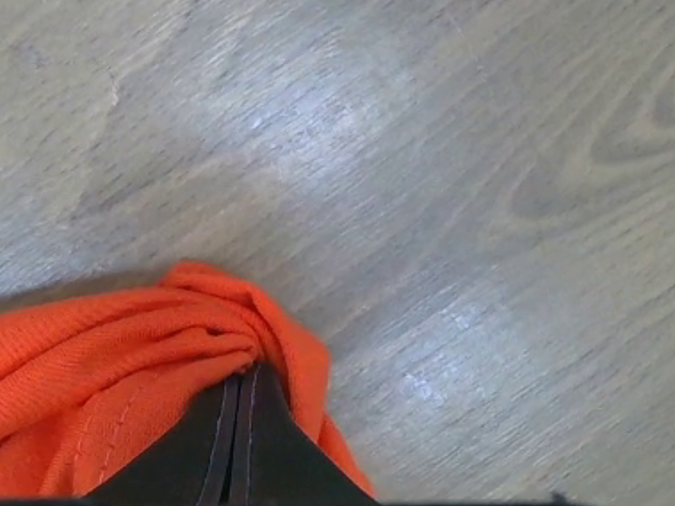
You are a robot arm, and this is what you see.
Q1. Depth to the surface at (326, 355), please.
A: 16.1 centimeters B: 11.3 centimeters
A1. A

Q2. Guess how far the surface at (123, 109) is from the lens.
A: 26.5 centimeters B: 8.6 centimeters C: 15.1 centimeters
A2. C

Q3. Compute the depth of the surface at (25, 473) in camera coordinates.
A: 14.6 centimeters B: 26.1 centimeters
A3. A

